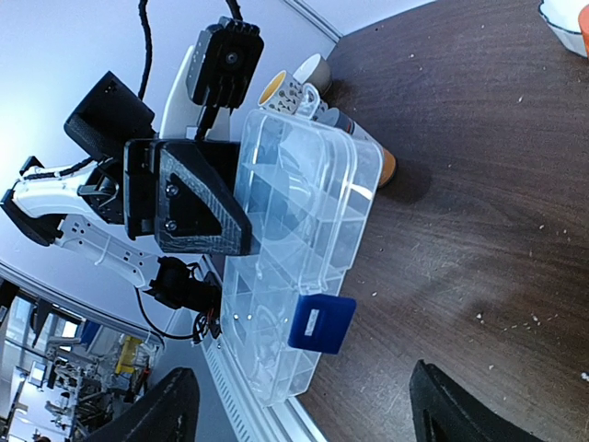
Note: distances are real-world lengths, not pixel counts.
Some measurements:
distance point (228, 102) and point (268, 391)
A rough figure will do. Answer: 16 centimeters
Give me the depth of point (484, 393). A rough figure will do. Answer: 18 centimeters
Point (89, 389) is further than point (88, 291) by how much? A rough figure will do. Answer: 228 centimeters
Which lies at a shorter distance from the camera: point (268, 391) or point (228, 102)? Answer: point (268, 391)
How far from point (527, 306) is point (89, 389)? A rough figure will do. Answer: 450 centimeters
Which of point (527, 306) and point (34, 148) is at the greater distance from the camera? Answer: point (34, 148)
